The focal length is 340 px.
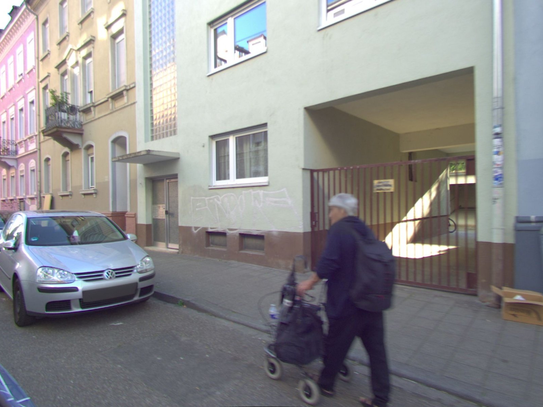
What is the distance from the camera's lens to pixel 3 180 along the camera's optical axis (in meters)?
22.6

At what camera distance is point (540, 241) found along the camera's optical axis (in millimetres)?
4191

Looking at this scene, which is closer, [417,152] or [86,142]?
[417,152]

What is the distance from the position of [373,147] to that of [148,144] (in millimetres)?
6543

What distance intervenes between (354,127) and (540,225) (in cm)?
454

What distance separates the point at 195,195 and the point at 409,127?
6.27 metres

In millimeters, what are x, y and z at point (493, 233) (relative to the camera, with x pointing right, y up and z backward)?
(2941, -383, -4548)

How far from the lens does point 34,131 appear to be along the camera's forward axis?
18632 mm

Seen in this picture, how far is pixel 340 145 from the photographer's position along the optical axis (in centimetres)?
754

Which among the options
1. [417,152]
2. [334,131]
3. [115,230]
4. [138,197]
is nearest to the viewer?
[115,230]

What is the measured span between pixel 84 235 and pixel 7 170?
70.2ft

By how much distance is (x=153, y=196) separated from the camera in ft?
34.5

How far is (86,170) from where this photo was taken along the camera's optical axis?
535 inches

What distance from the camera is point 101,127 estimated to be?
40.6 feet

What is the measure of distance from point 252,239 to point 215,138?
2.69 metres

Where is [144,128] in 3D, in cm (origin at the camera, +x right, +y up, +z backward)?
(-396, 225, -1042)

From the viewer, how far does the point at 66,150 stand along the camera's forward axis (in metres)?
14.8

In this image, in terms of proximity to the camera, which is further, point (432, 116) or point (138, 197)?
point (138, 197)

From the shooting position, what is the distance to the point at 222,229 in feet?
26.5

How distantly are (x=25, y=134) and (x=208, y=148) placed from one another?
16719 millimetres

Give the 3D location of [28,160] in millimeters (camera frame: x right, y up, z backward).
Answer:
(-13595, 2334, -18619)

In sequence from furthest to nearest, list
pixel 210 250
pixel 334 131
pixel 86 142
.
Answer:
1. pixel 86 142
2. pixel 210 250
3. pixel 334 131

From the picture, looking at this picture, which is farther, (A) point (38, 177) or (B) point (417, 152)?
(A) point (38, 177)
